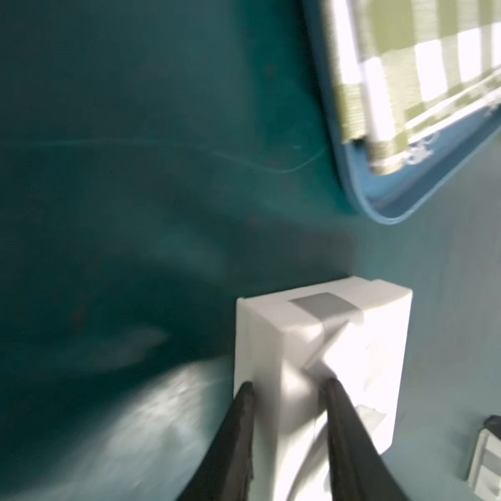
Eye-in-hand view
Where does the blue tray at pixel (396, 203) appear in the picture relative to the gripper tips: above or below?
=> above
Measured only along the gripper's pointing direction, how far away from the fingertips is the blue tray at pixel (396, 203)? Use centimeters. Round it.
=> ~8 centimeters
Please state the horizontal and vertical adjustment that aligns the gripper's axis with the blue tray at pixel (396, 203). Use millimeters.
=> 57 millimeters right / 38 millimeters up
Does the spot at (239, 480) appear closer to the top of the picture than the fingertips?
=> no
